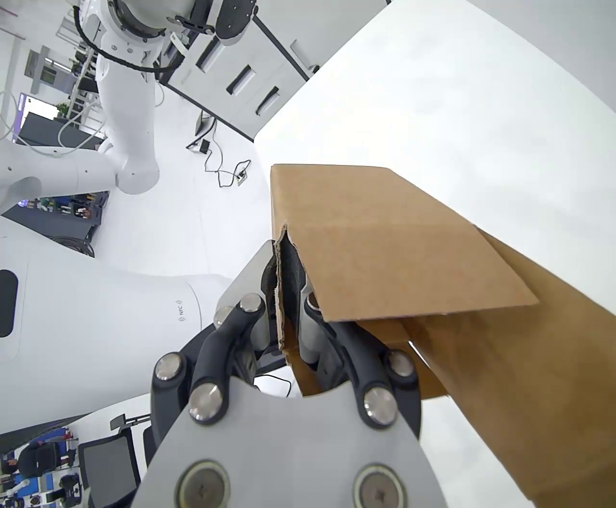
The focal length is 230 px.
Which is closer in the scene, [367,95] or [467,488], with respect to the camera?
[467,488]

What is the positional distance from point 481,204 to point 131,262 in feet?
11.436

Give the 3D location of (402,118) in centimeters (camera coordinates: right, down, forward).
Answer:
(21.5, -27.2, 46.6)

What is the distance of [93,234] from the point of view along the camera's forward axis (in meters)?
4.060

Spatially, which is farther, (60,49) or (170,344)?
(60,49)

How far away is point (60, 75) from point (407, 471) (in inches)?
242.58

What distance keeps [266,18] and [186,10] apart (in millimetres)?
635

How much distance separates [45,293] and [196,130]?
2.620m

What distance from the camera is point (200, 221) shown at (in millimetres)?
2056

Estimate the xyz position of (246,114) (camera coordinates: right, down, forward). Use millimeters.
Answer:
(-228, -575, 974)

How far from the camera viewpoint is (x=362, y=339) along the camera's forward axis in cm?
7.5

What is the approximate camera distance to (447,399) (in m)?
0.352

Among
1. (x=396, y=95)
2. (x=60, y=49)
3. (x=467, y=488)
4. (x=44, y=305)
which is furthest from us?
(x=60, y=49)

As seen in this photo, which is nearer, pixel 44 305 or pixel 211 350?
pixel 211 350

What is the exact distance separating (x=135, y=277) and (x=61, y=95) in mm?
5793

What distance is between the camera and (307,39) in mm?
752

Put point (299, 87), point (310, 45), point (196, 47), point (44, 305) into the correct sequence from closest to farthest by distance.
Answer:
point (44, 305)
point (196, 47)
point (310, 45)
point (299, 87)

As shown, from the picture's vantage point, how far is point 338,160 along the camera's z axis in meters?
0.547

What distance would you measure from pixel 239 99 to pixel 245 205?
887 millimetres

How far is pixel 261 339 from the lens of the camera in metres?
0.088

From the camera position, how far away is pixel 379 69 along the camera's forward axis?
512 millimetres

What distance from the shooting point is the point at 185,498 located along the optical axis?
0.041 m

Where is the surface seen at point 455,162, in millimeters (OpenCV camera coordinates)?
(279, -152, 395)
